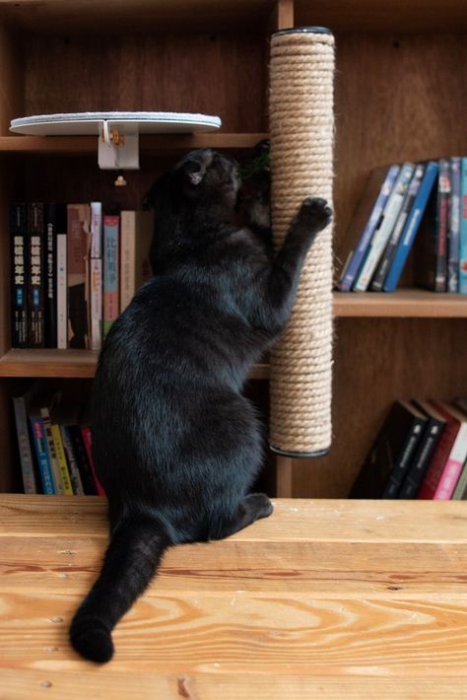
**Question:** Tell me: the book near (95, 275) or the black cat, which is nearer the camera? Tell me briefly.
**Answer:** The black cat, I think.

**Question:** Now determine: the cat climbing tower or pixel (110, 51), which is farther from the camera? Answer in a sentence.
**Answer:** Pixel (110, 51) sits farther back.

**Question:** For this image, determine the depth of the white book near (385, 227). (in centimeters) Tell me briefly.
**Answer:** Roughly 168 cm from the viewpoint.

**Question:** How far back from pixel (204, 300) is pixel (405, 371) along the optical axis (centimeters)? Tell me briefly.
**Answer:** About 38 cm.

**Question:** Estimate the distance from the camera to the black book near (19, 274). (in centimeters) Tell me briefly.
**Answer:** Depth: 169 cm.

